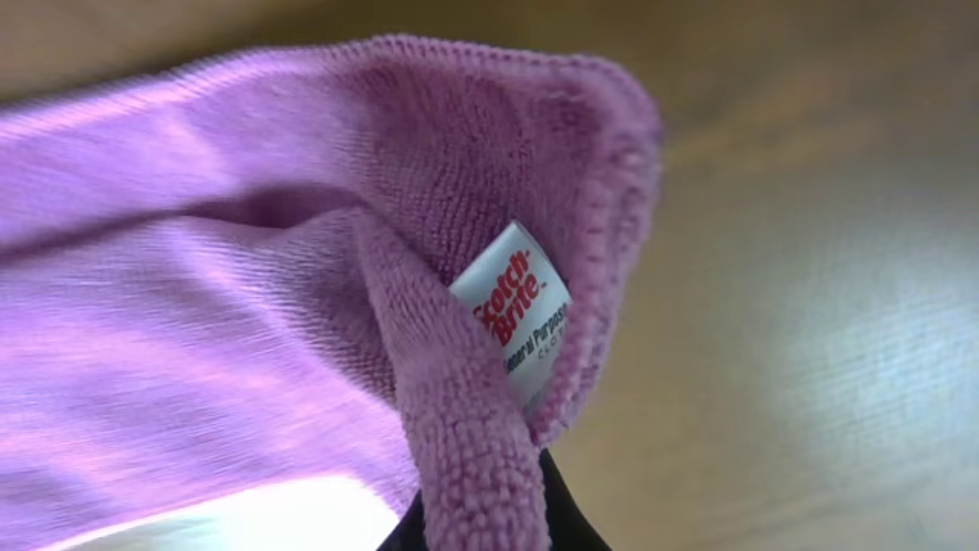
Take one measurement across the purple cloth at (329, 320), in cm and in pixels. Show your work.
Physical size ≈ 13.0 cm
Opposite edges: (329, 48), (329, 472)
Apparent size = 472 - 48 = 424 px
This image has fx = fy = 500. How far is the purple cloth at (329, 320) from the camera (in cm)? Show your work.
Depth = focal length · physical size / apparent size = 500 · 13.0 / 424 = 15.3 cm
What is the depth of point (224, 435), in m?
0.15
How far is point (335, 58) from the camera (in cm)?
13.0
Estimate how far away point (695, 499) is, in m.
0.21
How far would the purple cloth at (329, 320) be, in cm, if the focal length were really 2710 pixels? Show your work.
Depth = focal length · physical size / apparent size = 2710 · 13.0 / 424 = 83.1 cm
